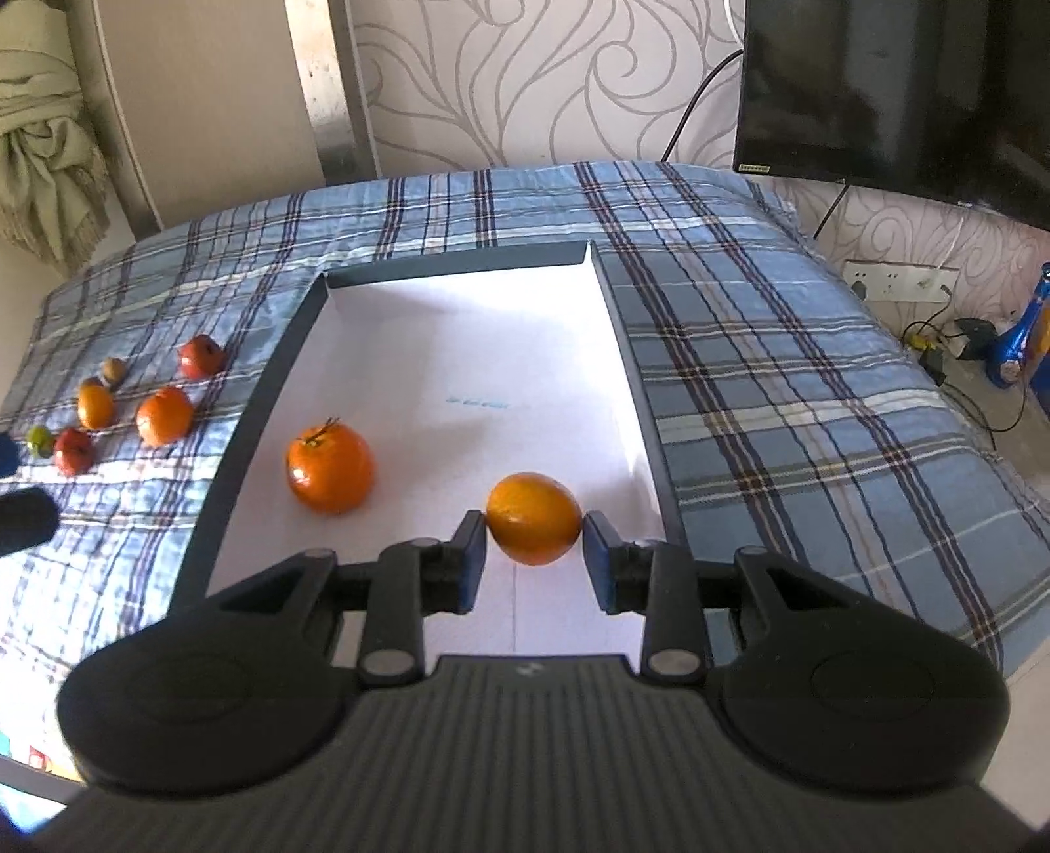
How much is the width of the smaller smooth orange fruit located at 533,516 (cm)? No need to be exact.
3 centimeters
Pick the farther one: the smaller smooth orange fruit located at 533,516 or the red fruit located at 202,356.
the red fruit
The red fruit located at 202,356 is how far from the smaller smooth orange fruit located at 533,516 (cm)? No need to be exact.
27 centimeters
